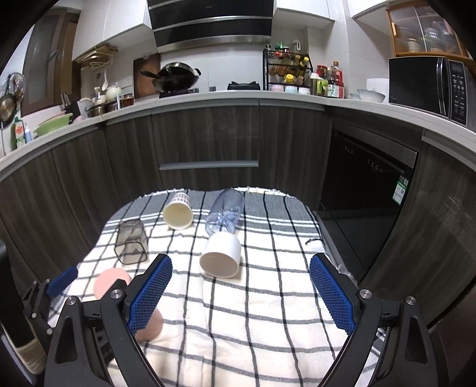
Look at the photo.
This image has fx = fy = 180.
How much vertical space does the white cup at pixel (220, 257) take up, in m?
0.064 meters
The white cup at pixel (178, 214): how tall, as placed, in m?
0.068 meters
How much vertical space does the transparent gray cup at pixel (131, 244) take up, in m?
0.057 meters
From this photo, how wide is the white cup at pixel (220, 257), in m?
0.062 meters
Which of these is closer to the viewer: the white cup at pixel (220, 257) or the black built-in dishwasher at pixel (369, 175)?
the white cup
